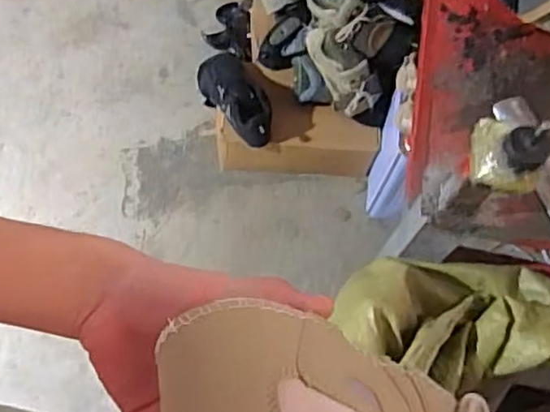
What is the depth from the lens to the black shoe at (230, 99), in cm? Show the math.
Opposite edges: (205, 59), (268, 143)
Physical size across the line of sight ≈ 25.3 cm
Apparent size = sqrt((268 - 205)^2 + (143 - 59)^2) = 105 px
Focal length ≈ 620 px
Depth = focal length * physical size / apparent size = 620 * 25.3 / 105 = 149.4 cm
